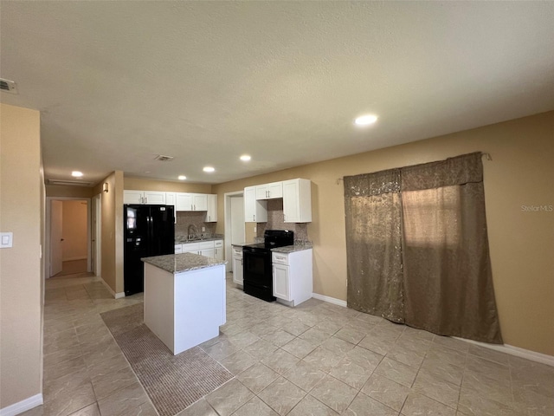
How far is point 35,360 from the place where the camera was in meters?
1.82

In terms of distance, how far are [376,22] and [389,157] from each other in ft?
7.83

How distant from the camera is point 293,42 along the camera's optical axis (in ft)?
3.98

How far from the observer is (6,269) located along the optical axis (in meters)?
1.73

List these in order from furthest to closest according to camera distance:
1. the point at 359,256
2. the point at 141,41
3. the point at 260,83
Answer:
the point at 359,256
the point at 260,83
the point at 141,41

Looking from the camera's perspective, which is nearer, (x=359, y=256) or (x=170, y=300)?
(x=170, y=300)

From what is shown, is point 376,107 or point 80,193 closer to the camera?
point 376,107

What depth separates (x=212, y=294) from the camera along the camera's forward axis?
2.80 metres

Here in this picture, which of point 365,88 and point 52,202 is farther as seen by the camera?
point 52,202

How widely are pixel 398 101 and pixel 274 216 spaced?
3.36 m

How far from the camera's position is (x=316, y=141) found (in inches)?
114

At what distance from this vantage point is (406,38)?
1207 mm

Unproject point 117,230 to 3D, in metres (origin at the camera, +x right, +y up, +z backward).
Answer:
(-3.05, -0.42, -4.22)

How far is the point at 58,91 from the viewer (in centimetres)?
161

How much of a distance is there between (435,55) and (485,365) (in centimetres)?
283

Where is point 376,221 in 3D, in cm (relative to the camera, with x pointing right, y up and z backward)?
(147, -20, -329)

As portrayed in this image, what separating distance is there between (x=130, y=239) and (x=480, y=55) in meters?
5.34

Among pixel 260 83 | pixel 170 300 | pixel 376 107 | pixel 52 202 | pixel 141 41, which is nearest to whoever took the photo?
pixel 141 41

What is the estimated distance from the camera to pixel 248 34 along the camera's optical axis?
45.4 inches

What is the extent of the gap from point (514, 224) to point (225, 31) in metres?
3.20

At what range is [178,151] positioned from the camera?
10.3 feet

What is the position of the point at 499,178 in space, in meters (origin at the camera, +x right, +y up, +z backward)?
(2.42, 0.32, -2.40)

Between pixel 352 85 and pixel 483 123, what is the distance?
1860mm
